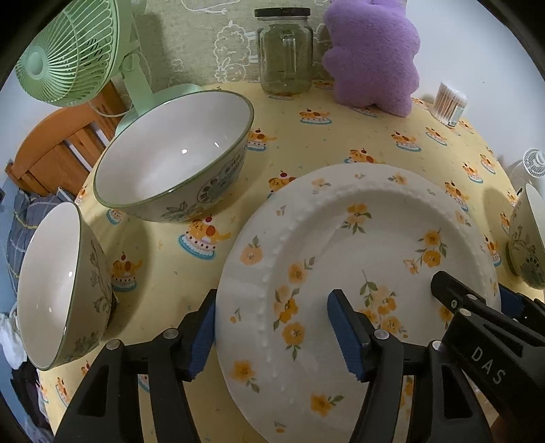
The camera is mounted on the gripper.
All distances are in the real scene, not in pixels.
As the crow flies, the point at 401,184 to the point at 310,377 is 5.7 inches.
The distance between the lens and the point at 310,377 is 4.0 inches.
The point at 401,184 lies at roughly 5.2 inches from the camera.
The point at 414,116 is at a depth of 9.1 inches.
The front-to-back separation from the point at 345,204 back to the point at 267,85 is 4.3 inches.
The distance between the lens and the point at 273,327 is 4.1 inches.
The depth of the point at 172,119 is 5.8 inches.
